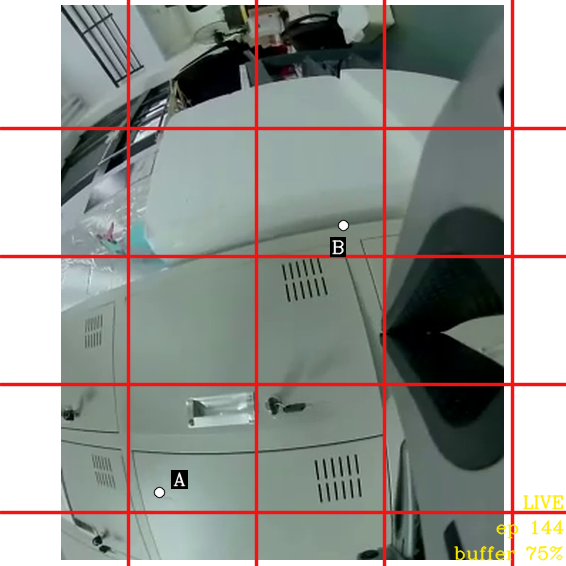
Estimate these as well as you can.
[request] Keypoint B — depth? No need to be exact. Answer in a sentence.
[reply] From the look of it, keypoint B is 38 cm from the camera.
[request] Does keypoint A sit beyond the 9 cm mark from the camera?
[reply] Yes
